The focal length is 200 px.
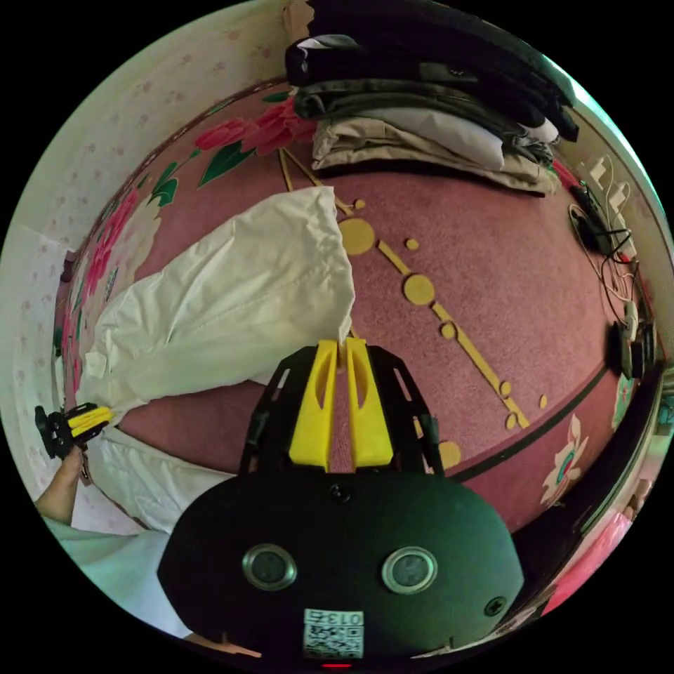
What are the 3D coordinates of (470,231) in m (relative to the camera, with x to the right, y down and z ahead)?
(0.177, -0.147, 0.204)

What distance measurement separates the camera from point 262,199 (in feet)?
0.878

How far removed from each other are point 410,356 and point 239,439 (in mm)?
233

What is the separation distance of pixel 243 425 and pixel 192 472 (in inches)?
5.36

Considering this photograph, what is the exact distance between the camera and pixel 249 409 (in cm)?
21.8

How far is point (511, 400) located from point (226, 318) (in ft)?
1.191

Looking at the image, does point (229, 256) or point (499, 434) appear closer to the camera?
point (499, 434)

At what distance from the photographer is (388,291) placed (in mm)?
213

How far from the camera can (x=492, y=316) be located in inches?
7.41

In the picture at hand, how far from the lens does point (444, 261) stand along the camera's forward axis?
20.5cm

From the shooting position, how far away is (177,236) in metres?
0.296

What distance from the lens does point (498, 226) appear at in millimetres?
197

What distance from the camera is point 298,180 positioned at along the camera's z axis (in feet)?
0.857

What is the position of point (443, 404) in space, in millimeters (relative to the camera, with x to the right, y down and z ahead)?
(113, 68, 188)

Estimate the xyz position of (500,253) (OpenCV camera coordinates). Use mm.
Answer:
(216, -117, 194)

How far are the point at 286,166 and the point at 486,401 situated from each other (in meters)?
0.485

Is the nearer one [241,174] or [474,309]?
[474,309]

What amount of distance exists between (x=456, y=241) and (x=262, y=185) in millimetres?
333

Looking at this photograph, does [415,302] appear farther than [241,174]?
No

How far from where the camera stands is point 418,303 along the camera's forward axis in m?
0.205

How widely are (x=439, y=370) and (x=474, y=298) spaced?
96mm
